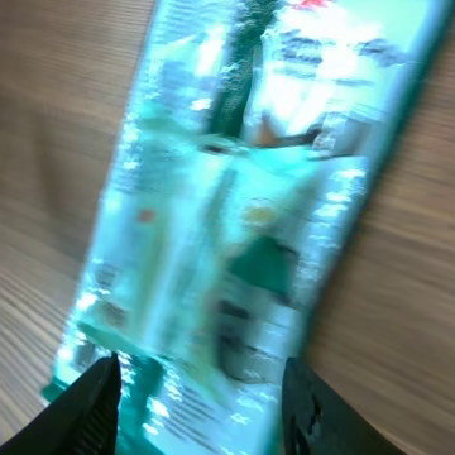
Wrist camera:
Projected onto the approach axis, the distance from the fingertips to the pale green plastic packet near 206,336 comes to 8.1 cm.
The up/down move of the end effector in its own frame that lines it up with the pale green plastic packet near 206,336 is 5.5 cm down.
